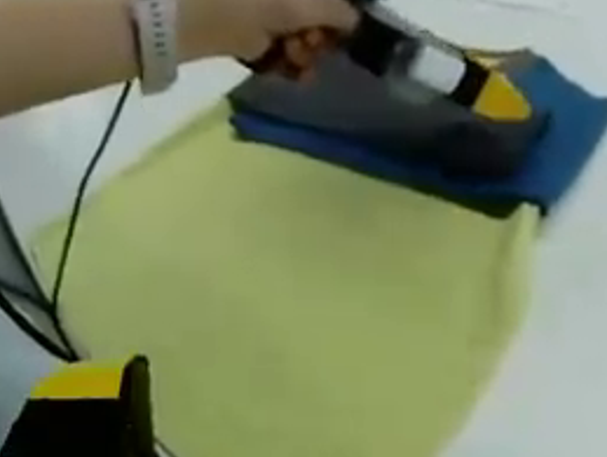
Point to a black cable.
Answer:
(73, 219)

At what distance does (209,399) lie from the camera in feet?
0.875

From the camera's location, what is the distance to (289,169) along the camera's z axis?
390 mm

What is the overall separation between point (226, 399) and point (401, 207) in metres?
0.170

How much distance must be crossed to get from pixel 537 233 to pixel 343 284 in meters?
0.123

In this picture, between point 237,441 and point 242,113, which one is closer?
point 237,441

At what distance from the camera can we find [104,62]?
0.770 feet

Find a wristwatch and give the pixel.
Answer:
[158, 31]

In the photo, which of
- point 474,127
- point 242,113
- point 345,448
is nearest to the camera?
point 345,448

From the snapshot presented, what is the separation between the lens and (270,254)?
333 millimetres

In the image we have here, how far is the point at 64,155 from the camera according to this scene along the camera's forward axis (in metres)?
0.511

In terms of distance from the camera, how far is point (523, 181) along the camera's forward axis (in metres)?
0.303

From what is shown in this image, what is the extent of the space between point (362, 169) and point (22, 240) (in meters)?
0.327

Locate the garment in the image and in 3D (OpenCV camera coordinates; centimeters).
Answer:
[551,144], at (17.9, -5.9, 32.4)

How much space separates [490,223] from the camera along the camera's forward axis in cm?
29.8

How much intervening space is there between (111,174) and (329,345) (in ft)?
0.969

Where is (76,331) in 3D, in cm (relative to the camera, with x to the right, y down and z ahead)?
(-16.6, 7.8, 32.7)

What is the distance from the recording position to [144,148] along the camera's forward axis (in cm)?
47.4

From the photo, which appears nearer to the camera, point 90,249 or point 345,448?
point 345,448

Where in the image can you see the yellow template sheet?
(277, 310)

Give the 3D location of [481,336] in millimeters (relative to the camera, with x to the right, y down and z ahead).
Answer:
(91, 59, 247)
